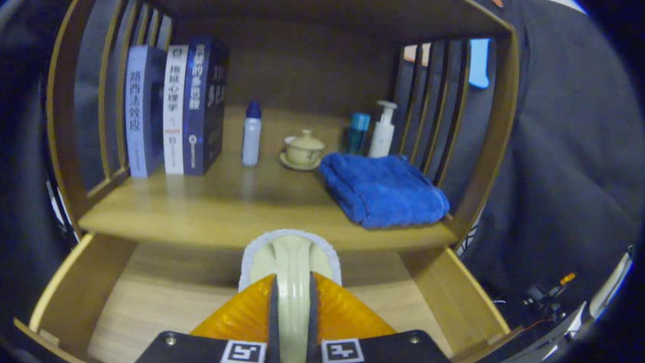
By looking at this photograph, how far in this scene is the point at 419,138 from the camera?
46.3cm

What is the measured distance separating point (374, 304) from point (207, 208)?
29.0 centimetres

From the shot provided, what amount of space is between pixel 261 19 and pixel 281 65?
14.0 centimetres

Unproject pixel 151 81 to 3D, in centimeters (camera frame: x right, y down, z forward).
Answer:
(-26.5, -18.5, 28.8)

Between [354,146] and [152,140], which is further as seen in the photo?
[354,146]

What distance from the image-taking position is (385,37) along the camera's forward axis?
0.477 meters

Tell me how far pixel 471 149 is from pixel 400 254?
1.925 ft

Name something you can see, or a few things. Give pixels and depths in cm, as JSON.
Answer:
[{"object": "cabinet", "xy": [230, 208], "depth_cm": 31.1}, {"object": "light wooden drawer", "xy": [163, 294], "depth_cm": 25.1}, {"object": "saucer", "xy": [299, 165], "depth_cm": 47.3}, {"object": "white pump bottle", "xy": [384, 128], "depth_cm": 51.1}, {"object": "dark blue cap", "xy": [254, 110], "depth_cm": 42.7}, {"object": "folded blue towel", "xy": [384, 189], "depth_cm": 33.2}]

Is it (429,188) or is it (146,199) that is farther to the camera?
(429,188)

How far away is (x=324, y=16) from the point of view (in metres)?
0.395

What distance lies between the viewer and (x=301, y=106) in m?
0.535

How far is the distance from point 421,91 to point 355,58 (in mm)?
178

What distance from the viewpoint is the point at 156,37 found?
301 mm

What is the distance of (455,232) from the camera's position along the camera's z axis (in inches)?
13.43

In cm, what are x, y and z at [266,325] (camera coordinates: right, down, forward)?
(-2.1, 6.8, 8.3)

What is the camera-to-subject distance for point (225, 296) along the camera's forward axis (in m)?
0.286

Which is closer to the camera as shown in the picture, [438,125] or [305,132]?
[438,125]

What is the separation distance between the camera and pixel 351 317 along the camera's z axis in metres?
0.091
